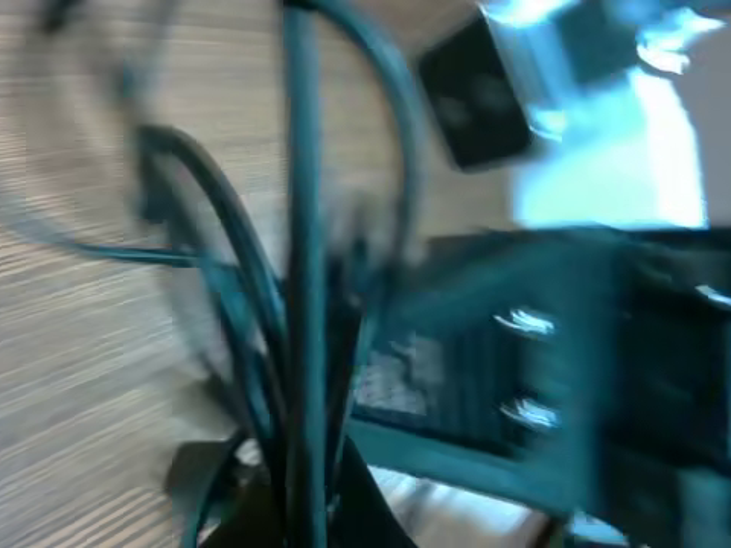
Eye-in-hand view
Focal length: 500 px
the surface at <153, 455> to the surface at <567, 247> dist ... 23.6 centimeters.
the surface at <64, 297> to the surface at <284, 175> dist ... 18.0 centimeters.
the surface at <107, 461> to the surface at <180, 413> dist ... 4.5 centimeters.
